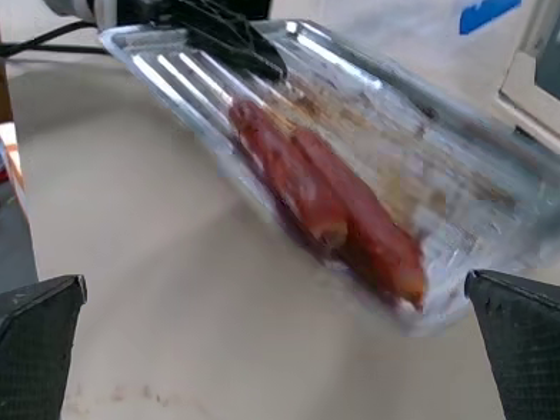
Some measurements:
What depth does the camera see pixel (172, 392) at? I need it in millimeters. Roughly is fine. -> 219
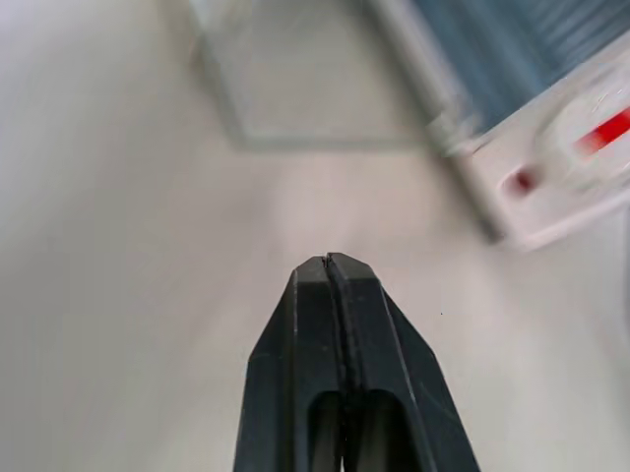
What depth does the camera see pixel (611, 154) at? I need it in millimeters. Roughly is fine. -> 172
